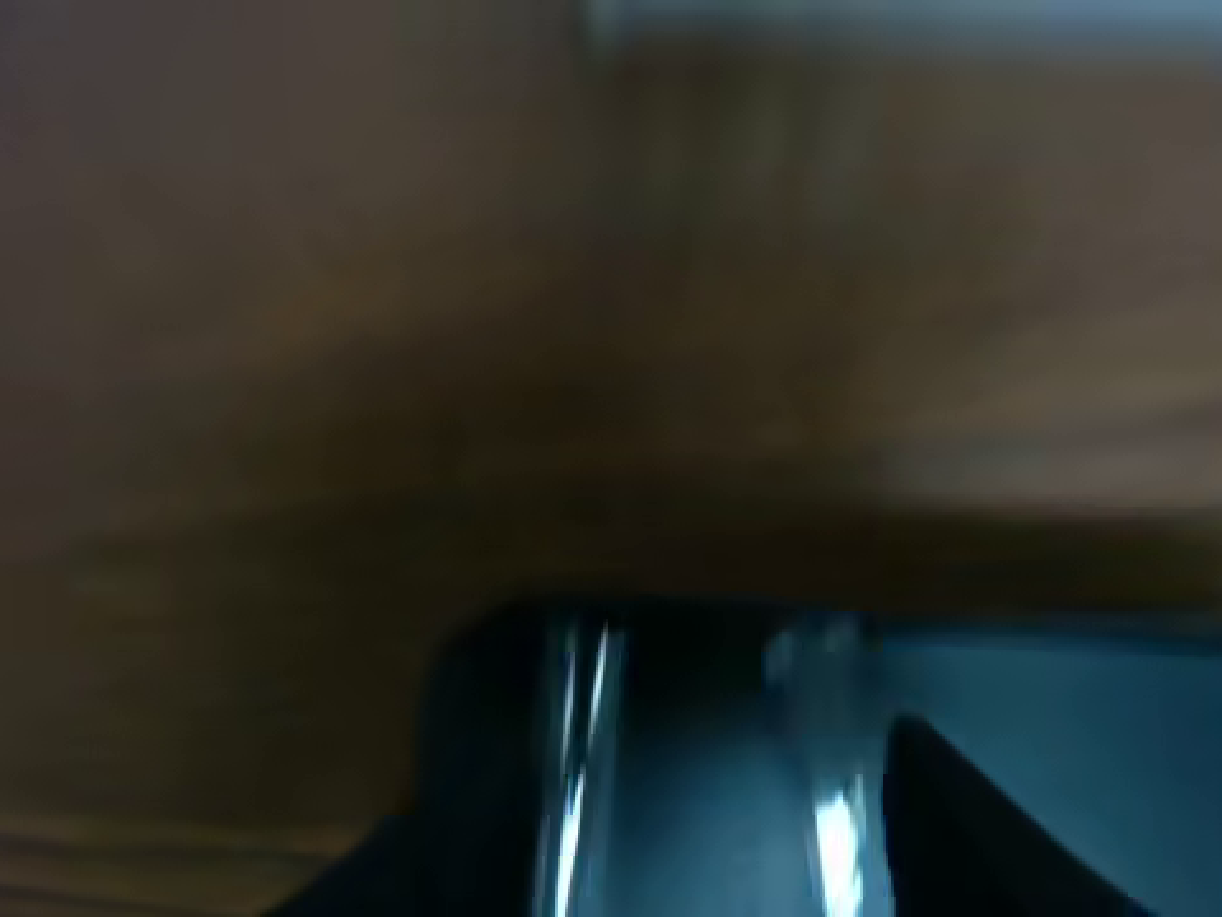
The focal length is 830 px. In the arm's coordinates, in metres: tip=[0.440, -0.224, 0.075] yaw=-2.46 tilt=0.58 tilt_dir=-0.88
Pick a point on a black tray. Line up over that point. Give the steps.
Black tray: at (1129, 739)
Where the gripper would land: (712, 673)
Offset right in the picture ≈ 0.088 m
Offset up in the picture ≈ -0.011 m
Picture right, in the arm's axes = (cos(yaw), sin(yaw)) = (cos(-2.46), sin(-2.46)) = (-0.777, -0.630)
Picture up, in the arm's axes = (-sin(yaw), cos(yaw)) = (0.630, -0.777)
Move = offset right × picture right + offset up × picture up = 0.088 × (-0.777, -0.630) + (-0.011) × (0.630, -0.777) = (-0.075, -0.047) m
Goal = tip + move = (0.440, -0.224) + (-0.075, -0.047) = (0.365, -0.271) m
Length of the move = √((-0.075)² + (-0.047)²) = 0.089 m
Lined up before the move (within 0.02 m)? 0.089 ≥ 0.02, so no
